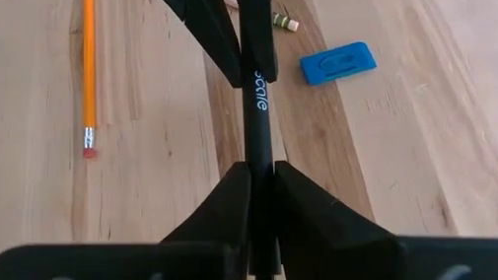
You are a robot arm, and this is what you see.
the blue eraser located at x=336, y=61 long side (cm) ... 4.9
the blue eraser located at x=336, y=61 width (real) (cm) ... 2.1
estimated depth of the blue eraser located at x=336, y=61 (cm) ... 21.5
